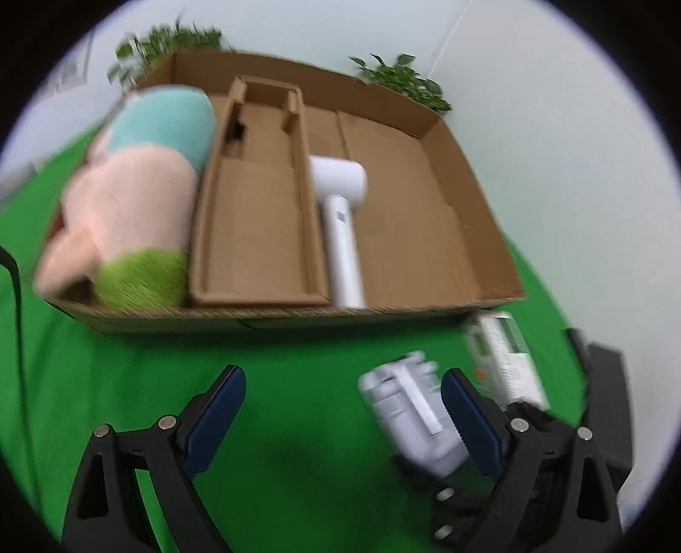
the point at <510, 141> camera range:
23.5 inches
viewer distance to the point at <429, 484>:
5.3 inches
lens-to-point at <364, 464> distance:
6.6 inches
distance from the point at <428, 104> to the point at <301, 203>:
38.9 inches
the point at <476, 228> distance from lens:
13.5 inches
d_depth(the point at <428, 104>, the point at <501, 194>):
5.7 inches
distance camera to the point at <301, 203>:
8.2 inches
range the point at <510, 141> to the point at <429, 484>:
35.4 inches
